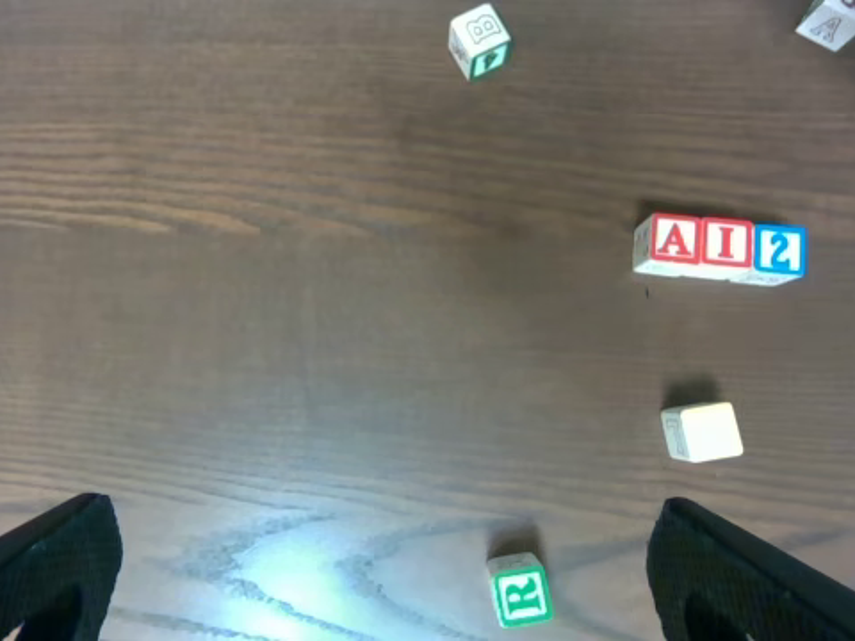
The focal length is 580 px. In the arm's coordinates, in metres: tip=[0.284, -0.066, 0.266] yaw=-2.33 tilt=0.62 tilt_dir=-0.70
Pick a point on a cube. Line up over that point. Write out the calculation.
Cube: pixel (522, 597)
Spot straight below the gripper: (394, 446)
Gap right in the image ≈ 0.072 m
Gap up in the image ≈ -0.079 m
Image right, in the arm's axes = (cos(yaw), sin(yaw)) = (cos(-2.33), sin(-2.33)) = (-0.688, -0.725)
Image up, in the arm's axes = (-sin(yaw), cos(yaw)) = (0.725, -0.688)
Move = gap right * image right + gap up * image up = 0.072 * (-0.688, -0.725) + (-0.079) * (0.725, -0.688) = (-0.107, 0.002) m
Goal = tip + move = (0.284, -0.066) + (-0.107, 0.002) = (0.177, -0.064) m
Length of the move = sqrt((-0.107)^2 + 0.002^2) = 0.107 m
Already lined up (within 0.02 m)? 0.107 >= 0.02, so no
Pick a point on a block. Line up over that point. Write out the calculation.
Block: pixel (700, 426)
Spot straight below the gripper: (394, 446)
Gap right in the image ≈ 0.175 m
Gap up in the image ≈ 0.015 m
Image right, in the arm's axes = (cos(yaw), sin(yaw)) = (cos(-2.33), sin(-2.33)) = (-0.688, -0.725)
Image up, in the arm's axes = (-sin(yaw), cos(yaw)) = (0.725, -0.688)
Move = gap right * image right + gap up * image up = 0.175 * (-0.688, -0.725) + 0.015 * (0.725, -0.688) = (-0.110, -0.137) m
Goal = tip + move = (0.284, -0.066) + (-0.110, -0.137) = (0.174, -0.203) m
Length of the move = sqrt((-0.110)^2 + (-0.137)^2) = 0.176 m
Already lined up (within 0.02 m)? 0.176 >= 0.02, so no
